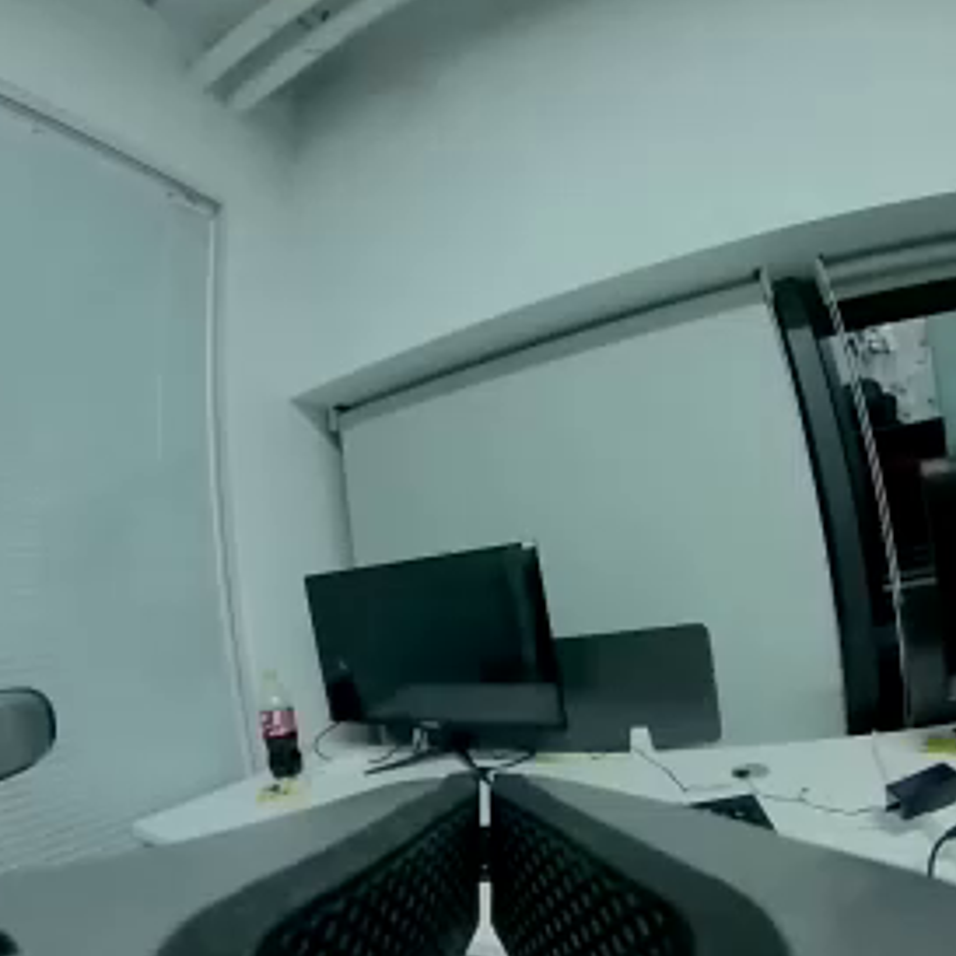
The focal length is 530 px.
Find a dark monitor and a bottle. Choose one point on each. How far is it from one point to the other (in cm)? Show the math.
Dark monitor: pixel (435, 639), depth: about 110.2 cm
Bottle: pixel (281, 733), depth: about 117.3 cm
Offset across the image: about 46.1 cm
Depth offset = 117.3 - 110.2 = 7.1 cm
Total distance = sqrt(offset across the image^2 + depth offset^2) = sqrt(46.1^2 + 7.1^2) = 46.6 cm
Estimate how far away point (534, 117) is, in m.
1.250
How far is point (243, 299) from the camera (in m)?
1.476
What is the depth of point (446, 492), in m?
1.489
